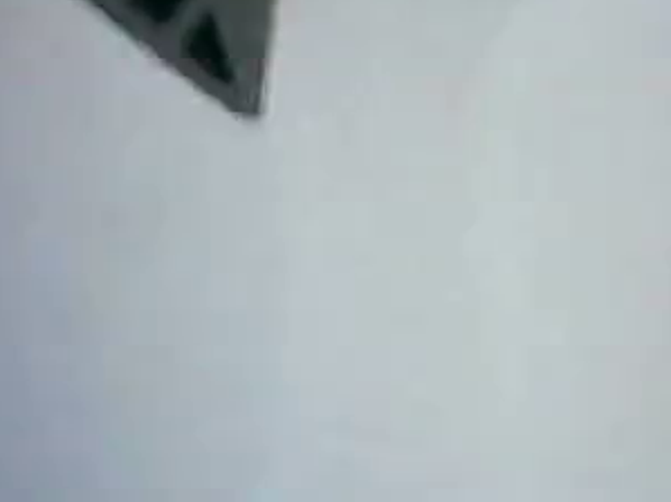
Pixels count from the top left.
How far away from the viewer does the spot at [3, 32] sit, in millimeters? Its depth is about 183 millimeters.
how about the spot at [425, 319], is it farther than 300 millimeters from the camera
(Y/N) N
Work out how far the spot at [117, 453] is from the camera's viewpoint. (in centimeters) Roughly 19.1 centimeters from the viewpoint.
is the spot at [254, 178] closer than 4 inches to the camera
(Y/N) N
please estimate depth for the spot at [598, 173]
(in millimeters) About 184 millimeters from the camera.
